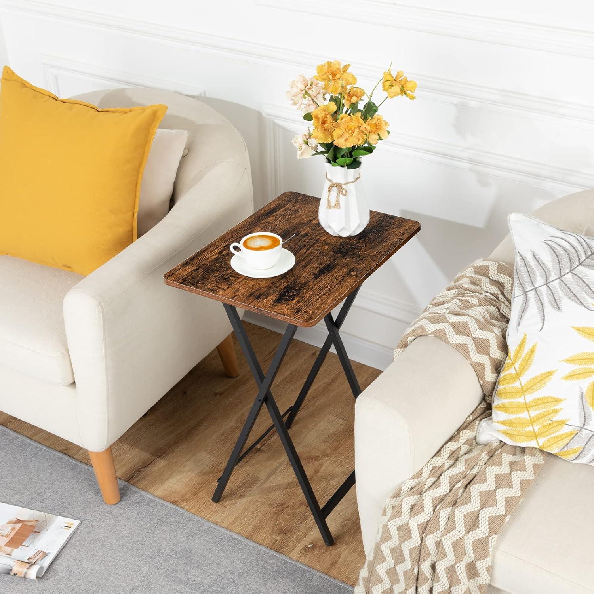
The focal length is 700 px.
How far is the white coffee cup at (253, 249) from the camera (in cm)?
159.9
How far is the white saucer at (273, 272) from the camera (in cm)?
162.2
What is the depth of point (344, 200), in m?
1.687
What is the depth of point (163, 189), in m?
1.911
